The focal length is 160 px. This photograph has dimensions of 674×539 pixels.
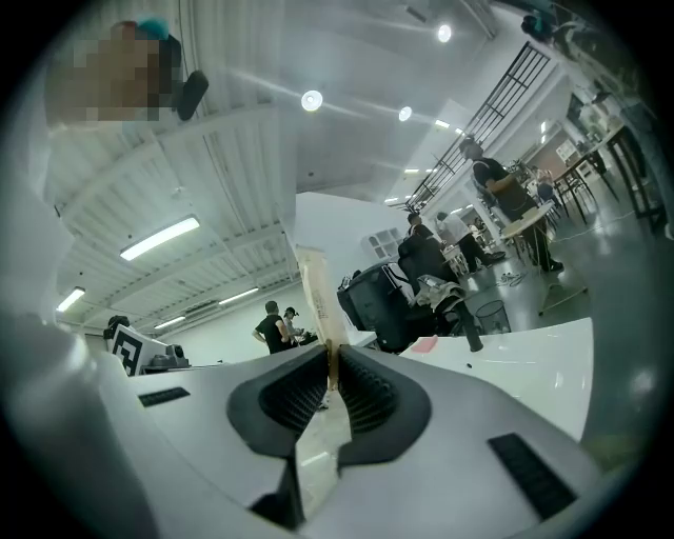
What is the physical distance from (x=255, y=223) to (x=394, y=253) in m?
2.83

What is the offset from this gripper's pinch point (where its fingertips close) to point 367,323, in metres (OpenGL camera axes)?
(0.393, -0.665, -1.788)

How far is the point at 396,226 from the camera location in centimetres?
379.0

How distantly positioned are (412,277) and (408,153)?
264.59 inches

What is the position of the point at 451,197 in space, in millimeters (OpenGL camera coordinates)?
(4086, 2430, -4675)

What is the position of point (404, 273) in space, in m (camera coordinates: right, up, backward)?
(0.835, -0.088, -1.838)

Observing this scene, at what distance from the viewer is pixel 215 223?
79.99 inches

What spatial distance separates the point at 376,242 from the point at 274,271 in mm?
2786

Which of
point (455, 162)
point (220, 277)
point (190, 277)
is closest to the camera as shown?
point (190, 277)

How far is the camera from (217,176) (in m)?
1.44

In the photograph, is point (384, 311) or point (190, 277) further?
point (190, 277)

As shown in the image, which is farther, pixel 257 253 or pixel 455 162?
pixel 455 162

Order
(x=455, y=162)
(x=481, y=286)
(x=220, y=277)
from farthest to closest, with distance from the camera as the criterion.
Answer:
1. (x=455, y=162)
2. (x=220, y=277)
3. (x=481, y=286)

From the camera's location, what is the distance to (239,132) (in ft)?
3.91

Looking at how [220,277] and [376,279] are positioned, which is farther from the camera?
[220,277]

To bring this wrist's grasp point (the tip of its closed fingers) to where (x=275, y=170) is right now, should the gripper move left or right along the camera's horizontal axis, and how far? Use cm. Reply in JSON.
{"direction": "left", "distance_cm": 70.7}

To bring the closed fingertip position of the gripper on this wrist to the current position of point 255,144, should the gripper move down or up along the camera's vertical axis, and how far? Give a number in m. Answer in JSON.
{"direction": "up", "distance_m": 1.390}

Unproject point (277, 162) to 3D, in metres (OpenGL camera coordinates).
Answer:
(-0.642, 1.139, -1.522)

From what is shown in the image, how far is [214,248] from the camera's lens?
2.43m

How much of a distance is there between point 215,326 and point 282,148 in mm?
5399

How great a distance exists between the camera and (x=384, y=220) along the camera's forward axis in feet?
12.58

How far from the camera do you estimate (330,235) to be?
328.4 cm

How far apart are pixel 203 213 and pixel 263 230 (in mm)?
1083

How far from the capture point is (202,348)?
385.7 centimetres

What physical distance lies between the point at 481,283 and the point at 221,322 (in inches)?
263.49

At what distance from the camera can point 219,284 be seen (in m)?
3.81

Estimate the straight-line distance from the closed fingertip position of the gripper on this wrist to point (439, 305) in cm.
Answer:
140.5
